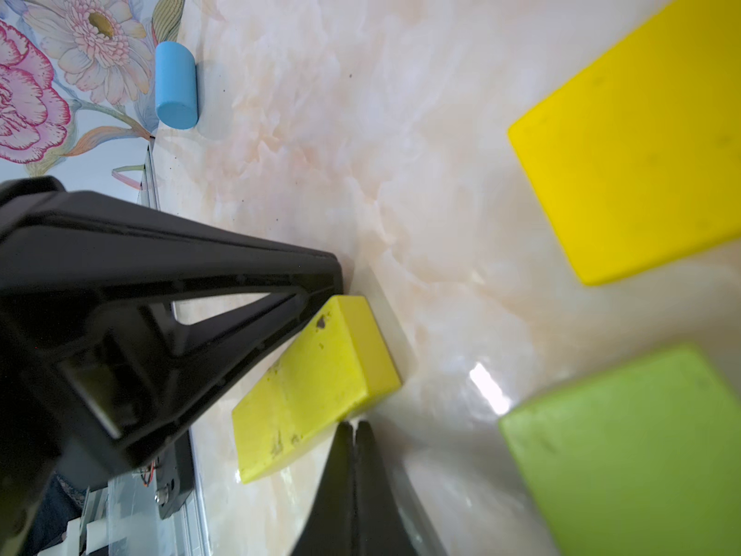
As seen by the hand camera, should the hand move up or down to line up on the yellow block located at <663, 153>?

up

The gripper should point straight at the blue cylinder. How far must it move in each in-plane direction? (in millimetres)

left 148, then up 114

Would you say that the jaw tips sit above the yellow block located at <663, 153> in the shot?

no

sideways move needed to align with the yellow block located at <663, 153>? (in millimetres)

right 40

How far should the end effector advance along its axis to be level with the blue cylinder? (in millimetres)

223

